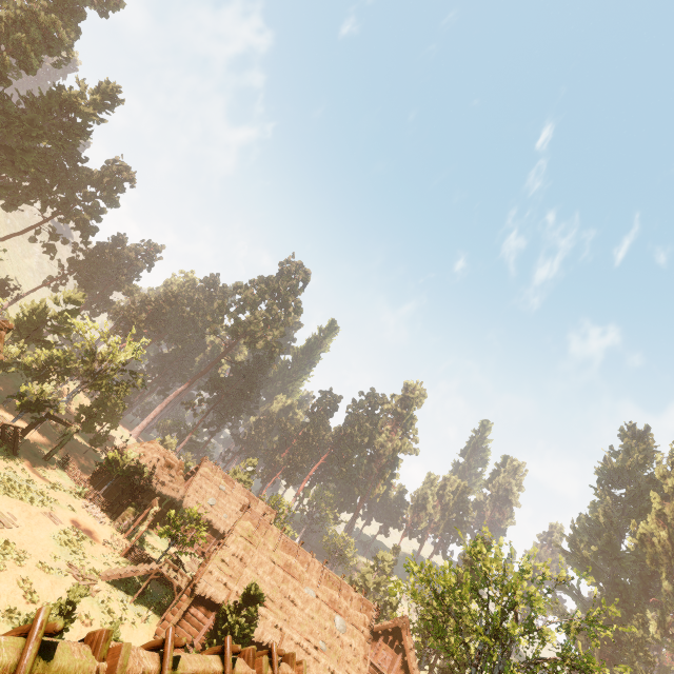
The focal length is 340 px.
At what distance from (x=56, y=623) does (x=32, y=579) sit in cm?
1965

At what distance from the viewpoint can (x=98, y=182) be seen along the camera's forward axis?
5744 cm

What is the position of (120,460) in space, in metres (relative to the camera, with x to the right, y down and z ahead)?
(-20.37, 11.65, 31.72)

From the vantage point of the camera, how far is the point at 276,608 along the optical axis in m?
21.4

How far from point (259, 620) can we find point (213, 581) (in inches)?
143

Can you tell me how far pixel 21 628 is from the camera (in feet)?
13.5

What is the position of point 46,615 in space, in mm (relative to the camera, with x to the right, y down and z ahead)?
(-3471, 3332, 4031)

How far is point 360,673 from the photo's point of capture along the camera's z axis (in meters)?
21.3

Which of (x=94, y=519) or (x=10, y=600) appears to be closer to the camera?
(x=10, y=600)

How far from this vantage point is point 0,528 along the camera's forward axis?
60.7ft

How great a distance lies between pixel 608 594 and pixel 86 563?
84001mm

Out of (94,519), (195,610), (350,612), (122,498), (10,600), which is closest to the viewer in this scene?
(10,600)

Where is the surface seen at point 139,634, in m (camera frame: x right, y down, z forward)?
(-11.11, 16.73, 18.95)

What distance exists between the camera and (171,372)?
79.8 m

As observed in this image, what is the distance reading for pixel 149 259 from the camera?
74938 mm

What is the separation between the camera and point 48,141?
45.8 meters

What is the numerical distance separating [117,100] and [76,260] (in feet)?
93.7

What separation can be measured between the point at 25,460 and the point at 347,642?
95.8 feet

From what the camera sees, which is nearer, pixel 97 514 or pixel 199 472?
pixel 97 514

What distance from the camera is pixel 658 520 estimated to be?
200 feet

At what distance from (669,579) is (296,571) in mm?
78715

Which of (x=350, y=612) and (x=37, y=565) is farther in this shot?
(x=350, y=612)

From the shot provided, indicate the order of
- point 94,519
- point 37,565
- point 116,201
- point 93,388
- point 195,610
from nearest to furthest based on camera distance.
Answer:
1. point 37,565
2. point 195,610
3. point 94,519
4. point 93,388
5. point 116,201
